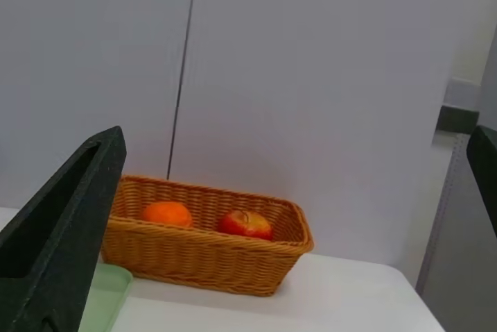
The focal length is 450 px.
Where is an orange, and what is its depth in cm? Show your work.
Position in the image: (161, 210)
Endpoints: (145, 209), (191, 216)
Span in pixels = √((191 - 145)² + (216 - 209)²) = 47 px
Physical span ≈ 6.1 cm
Distance from the camera = focal length × physical span / span in pixels = 450 × 6.1 / 47 = 58.4 cm
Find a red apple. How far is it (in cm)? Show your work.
Position in the image: (244, 223)
Endpoints: (221, 219), (271, 227)
Span in pixels = √((271 - 221)² + (227 - 219)²) = 51 px
Physical span ≈ 6.9 cm
Distance from the camera = focal length × physical span / span in pixels = 450 × 6.9 / 51 = 60.9 cm
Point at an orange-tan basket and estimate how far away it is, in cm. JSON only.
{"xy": [195, 256], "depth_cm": 54.9}
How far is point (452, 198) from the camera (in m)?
0.783
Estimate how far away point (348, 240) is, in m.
0.746
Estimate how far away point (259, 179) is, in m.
0.718
